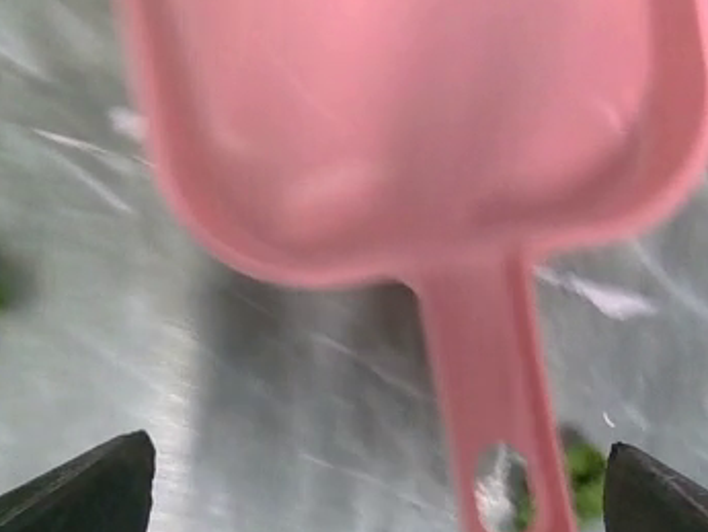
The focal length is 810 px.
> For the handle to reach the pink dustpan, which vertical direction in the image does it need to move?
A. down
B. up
B
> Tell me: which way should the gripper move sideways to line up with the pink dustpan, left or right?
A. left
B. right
B
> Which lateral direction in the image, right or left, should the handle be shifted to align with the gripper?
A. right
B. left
B
